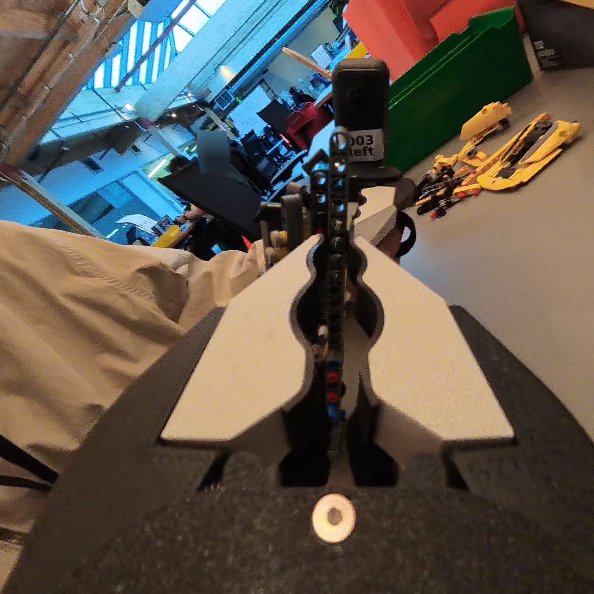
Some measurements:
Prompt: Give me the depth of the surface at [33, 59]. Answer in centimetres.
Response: 437

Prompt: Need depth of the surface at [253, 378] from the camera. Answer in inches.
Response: 3

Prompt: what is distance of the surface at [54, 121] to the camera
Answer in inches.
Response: 201

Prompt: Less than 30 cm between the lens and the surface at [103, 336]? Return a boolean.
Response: False

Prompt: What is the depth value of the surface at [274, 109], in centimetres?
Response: 332

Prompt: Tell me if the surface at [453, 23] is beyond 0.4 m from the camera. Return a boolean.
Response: True

